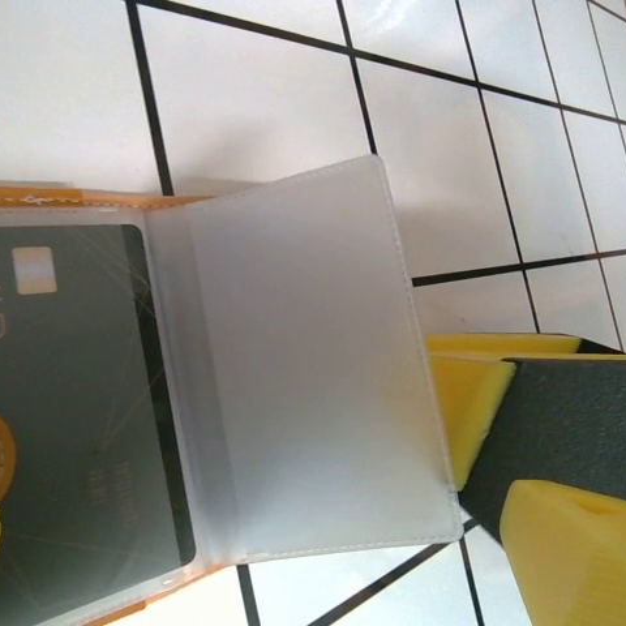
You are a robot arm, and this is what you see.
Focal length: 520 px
[request] Is moving left what the dark VIP card near (50, 391) must do to come in line with the stationary gripper? True or false?
[reply] False
[request] Compared with the empty frosted sleeve near (311, 365), which side is the dark VIP card near (50, 391) on in the image, left or right?
[reply] Left
